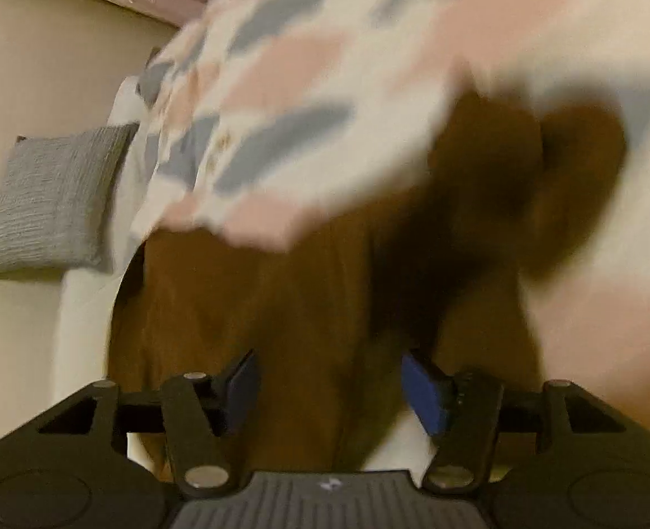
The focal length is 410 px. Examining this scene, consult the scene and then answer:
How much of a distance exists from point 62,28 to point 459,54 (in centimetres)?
158.9

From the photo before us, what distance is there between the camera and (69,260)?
0.76m

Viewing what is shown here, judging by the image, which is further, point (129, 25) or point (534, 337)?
point (129, 25)

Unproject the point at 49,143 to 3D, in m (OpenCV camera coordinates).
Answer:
(-0.721, -0.312, 0.888)

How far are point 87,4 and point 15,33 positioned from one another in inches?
14.12

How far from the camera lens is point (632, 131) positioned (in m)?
0.15

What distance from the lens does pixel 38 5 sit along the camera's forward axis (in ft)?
3.63

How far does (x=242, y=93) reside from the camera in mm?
494

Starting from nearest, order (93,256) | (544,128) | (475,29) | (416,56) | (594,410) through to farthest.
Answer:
(594,410) → (544,128) → (475,29) → (416,56) → (93,256)

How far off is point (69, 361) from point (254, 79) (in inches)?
25.99

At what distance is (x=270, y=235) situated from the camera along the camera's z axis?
328 mm

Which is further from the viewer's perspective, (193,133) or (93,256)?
(93,256)

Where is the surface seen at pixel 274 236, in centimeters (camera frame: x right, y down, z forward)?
(-3.9, -2.2, 32.3)

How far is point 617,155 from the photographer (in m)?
0.16

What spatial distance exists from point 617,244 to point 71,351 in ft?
2.93

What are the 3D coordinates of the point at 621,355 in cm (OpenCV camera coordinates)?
(12.3, 3.9, 13.9)

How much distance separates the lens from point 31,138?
94.7cm

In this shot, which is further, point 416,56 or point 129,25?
point 129,25

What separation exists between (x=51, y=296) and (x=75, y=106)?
63.7 cm

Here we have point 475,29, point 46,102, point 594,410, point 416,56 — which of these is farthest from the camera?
point 46,102

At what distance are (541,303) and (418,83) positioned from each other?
19.7 cm

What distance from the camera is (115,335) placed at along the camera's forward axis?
46.6cm

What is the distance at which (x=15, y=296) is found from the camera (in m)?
0.83
